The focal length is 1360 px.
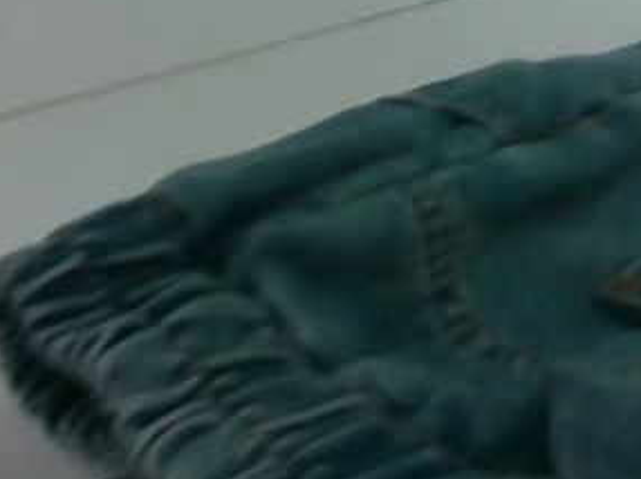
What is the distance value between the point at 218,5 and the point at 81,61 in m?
0.071

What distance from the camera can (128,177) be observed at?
0.399 meters

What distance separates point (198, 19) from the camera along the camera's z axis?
0.509m

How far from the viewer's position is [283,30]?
49.8 centimetres

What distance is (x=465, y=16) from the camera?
509 mm

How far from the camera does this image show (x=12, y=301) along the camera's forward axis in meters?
0.263

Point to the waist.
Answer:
[225, 462]

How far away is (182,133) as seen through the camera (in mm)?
424

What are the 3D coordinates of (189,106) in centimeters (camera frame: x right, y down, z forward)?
(-4.3, -4.4, 44.2)

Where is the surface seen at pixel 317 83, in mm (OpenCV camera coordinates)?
(-1, -52, 456)

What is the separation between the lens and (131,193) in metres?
0.391

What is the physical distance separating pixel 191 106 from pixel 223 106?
10 millimetres

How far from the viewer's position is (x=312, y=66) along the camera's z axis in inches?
18.48

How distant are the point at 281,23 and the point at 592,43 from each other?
11.3 cm
